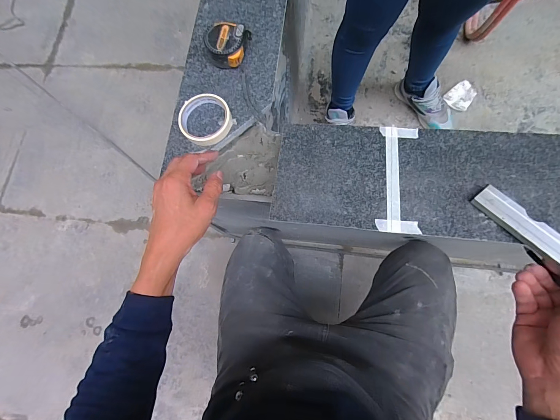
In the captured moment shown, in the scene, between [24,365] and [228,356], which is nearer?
[228,356]

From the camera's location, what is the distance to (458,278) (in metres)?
0.790

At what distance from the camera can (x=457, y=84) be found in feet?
3.654

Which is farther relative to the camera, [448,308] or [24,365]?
[24,365]

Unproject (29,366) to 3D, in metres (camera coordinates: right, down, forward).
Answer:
(-0.761, 0.476, 0.872)

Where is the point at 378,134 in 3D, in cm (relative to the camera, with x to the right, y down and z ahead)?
(15.9, -12.2, 46.2)

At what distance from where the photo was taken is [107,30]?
4.031 feet

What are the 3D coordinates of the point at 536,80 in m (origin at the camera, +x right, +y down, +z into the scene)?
(0.983, -0.497, 1.098)

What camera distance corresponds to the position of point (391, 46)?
1.222m

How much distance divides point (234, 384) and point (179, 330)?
0.434m

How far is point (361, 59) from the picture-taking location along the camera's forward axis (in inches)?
33.07

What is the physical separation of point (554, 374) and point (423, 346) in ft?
0.620

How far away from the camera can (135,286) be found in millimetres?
332

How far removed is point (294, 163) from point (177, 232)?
21.2cm

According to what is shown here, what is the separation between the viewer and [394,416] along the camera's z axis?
0.408 metres

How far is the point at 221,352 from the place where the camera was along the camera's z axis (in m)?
0.517

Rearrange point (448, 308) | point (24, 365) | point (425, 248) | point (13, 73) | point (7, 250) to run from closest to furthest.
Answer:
point (448, 308), point (425, 248), point (24, 365), point (7, 250), point (13, 73)

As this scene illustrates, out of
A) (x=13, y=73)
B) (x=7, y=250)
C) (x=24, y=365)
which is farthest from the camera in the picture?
(x=13, y=73)

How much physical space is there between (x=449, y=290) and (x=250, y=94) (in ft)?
1.704

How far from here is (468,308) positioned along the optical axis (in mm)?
765

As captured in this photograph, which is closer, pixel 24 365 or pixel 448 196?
pixel 448 196

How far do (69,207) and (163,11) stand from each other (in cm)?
87.5

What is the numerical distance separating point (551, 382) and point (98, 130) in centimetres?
133.2
